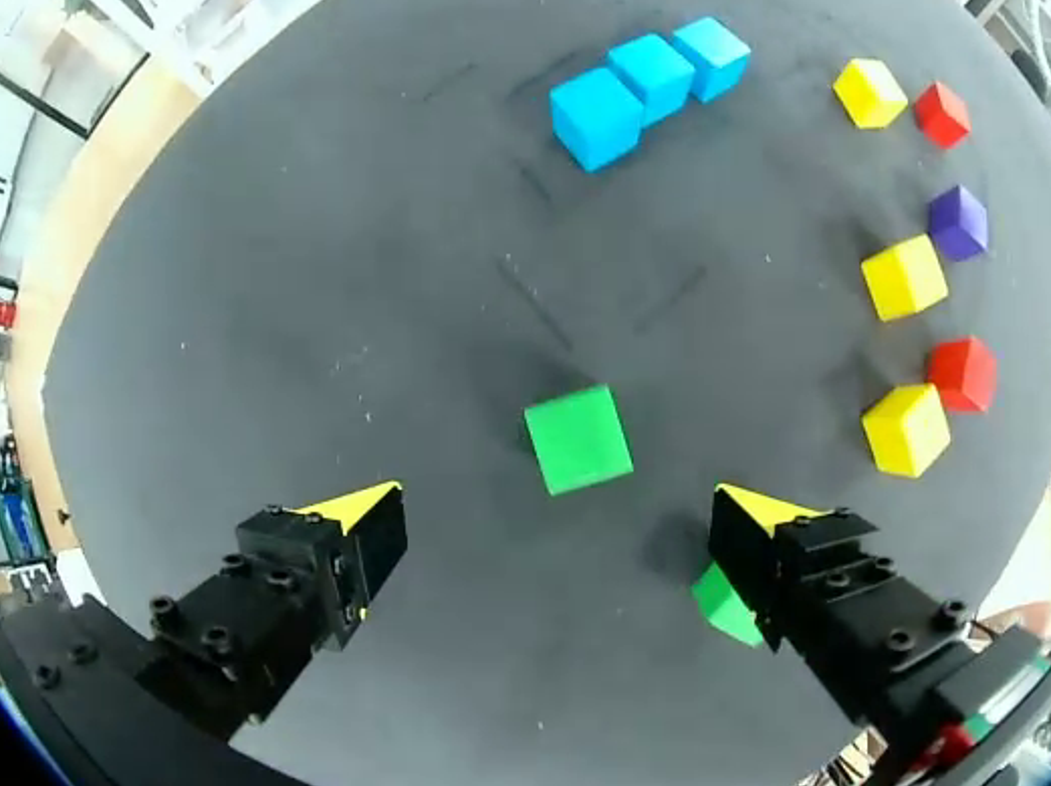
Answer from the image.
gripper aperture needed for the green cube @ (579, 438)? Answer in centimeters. About 2.9 centimetres
